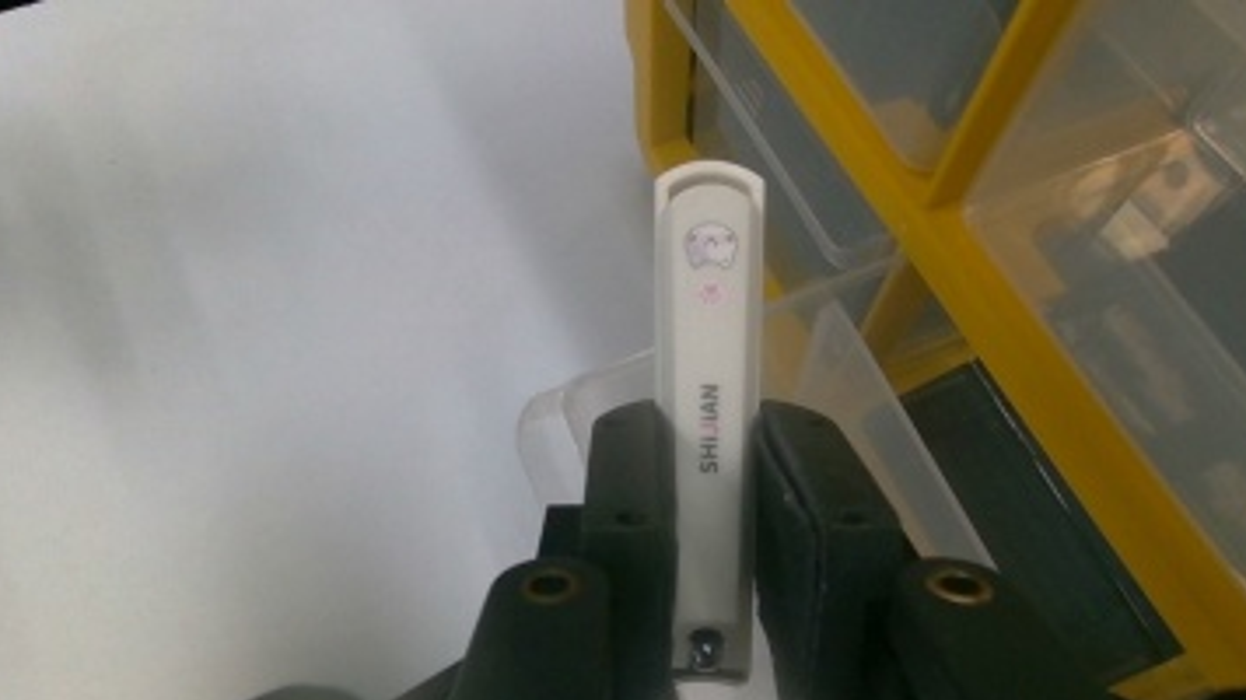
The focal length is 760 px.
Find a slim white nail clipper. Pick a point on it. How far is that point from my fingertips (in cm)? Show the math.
Where the fingertips would meet: pixel (699, 463), depth ≈ 11.2 cm
Slim white nail clipper: pixel (708, 194), depth ≈ 8.5 cm
Ahead = object depth - fingertip depth = 8.5 - 11.2 = -2.7 cm
Right of the fingertips ≈ -0.1 cm
Down from the fingertips ≈ -3.2 cm
Total distance = √(ahead² + right² + down²) = √((-2.7)² + (-0.1)² + (-3.2)²) = 4.2 cm
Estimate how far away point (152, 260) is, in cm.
30.2
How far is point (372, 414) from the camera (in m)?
0.27
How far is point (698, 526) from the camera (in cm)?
8.9
